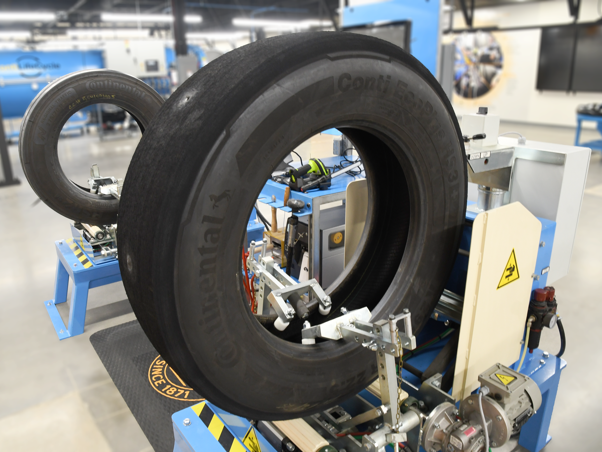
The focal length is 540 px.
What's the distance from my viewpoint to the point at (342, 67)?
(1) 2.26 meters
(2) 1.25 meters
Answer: (2) 1.25 meters
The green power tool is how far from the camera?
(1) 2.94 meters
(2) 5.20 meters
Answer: (1) 2.94 meters
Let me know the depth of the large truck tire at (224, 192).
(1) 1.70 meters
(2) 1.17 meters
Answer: (2) 1.17 meters
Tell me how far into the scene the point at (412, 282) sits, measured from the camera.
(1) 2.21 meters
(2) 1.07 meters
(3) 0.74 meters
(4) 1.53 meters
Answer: (4) 1.53 meters
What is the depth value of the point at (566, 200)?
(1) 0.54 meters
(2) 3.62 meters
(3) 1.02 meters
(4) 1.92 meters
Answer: (4) 1.92 meters
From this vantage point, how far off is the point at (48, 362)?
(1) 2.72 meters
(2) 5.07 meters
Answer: (1) 2.72 meters
